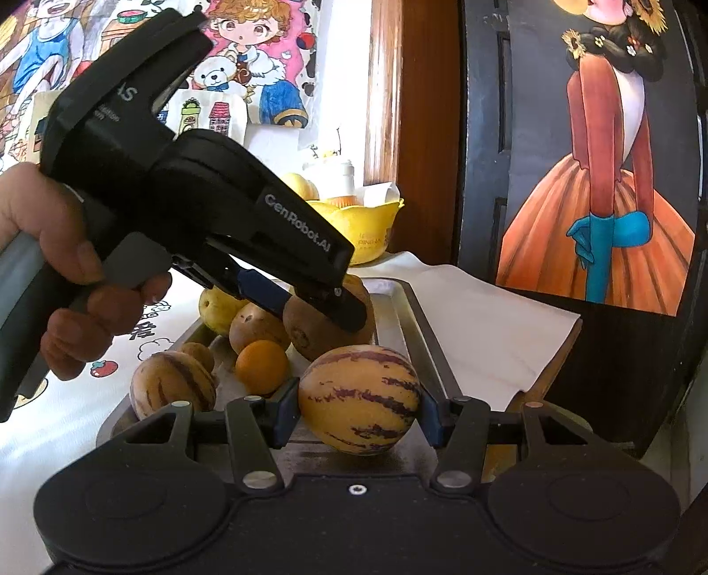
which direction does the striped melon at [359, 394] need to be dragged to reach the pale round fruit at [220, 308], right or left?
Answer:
Left.
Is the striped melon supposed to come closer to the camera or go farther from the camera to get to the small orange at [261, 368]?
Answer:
Farther.
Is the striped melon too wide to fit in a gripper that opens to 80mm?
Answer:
No.
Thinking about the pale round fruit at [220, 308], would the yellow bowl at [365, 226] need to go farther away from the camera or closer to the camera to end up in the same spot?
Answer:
Closer.
